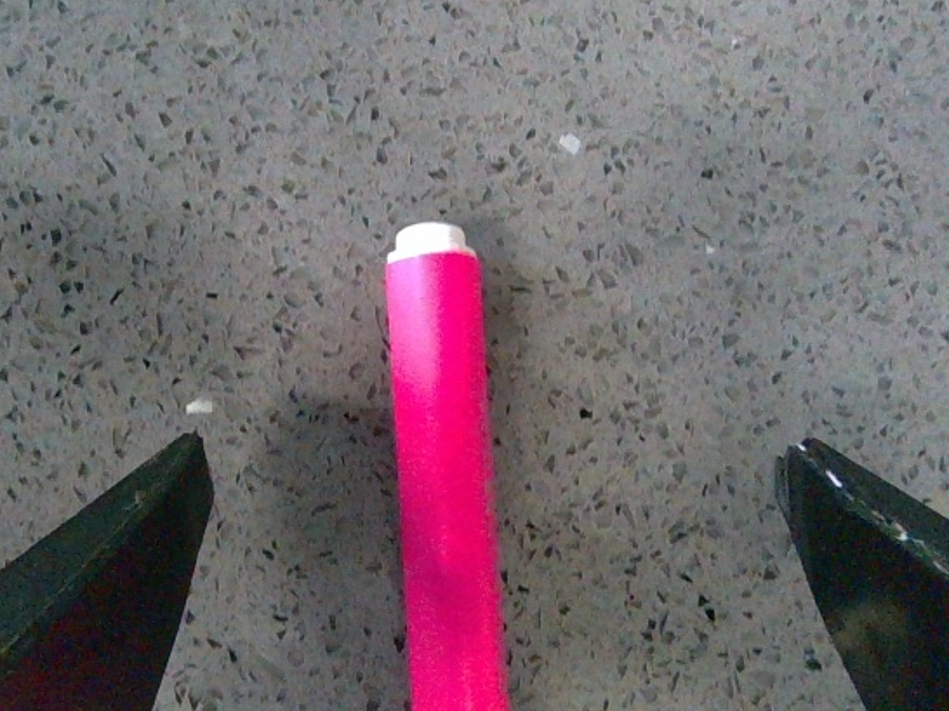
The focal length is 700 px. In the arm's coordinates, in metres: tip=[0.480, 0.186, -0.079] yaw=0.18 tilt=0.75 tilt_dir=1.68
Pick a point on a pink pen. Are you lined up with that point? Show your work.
Pink pen: pixel (435, 310)
Going straight down, the gripper lands at: (475, 457)
Offset right in the picture: about -0.007 m
Offset up in the picture: about 0.022 m
Picture right, in the arm's axes = (cos(yaw), sin(yaw)) = (cos(0.18), sin(0.18)) = (0.984, 0.179)
Picture up, in the arm's axes = (-sin(yaw), cos(yaw)) = (-0.179, 0.984)
Move = offset right * picture right + offset up * picture up = -0.007 * (0.984, 0.179) + 0.022 * (-0.179, 0.984) = (-0.011, 0.020) m
New position = tip + move = (0.480, 0.186) + (-0.011, 0.020) = (0.469, 0.206) m
Length of the move = sqrt((-0.011)^2 + 0.020^2) = 0.023 m
Lined up (within 0.02 m)? 0.023 >= 0.02, so no
